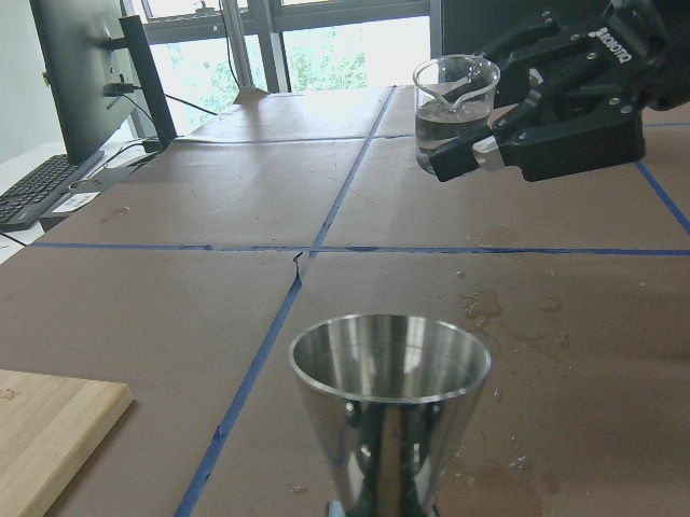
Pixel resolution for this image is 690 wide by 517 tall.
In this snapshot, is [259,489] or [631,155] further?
[259,489]

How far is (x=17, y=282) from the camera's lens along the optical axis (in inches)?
22.95

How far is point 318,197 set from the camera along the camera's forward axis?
70.1 centimetres

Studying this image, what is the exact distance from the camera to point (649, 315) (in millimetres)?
417

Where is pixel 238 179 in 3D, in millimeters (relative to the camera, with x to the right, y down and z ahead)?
(-170, -131, 798)

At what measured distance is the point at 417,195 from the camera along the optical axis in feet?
2.203

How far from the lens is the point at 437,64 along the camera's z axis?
11.13 inches

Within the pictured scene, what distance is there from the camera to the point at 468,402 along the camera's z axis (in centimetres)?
19.6

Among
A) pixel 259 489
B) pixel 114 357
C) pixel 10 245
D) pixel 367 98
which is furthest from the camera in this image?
pixel 367 98

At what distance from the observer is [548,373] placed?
37.5 cm

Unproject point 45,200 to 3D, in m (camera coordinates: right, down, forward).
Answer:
(-0.624, -0.126, 1.041)

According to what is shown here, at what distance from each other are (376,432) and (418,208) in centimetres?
47.6

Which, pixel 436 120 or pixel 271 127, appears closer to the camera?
pixel 436 120

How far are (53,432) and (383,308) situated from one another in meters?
0.277

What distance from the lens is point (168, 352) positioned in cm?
44.5

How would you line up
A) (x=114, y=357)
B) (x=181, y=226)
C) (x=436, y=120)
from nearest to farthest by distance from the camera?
(x=436, y=120)
(x=114, y=357)
(x=181, y=226)

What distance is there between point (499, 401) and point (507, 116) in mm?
201

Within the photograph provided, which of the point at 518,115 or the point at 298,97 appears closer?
the point at 518,115

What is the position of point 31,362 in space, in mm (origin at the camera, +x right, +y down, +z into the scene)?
(-284, 92, 452)

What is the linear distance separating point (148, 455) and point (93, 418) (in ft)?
0.165

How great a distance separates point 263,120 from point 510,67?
87.8 centimetres

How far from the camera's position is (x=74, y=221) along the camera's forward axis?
2.364ft

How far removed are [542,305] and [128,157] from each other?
1.067 meters
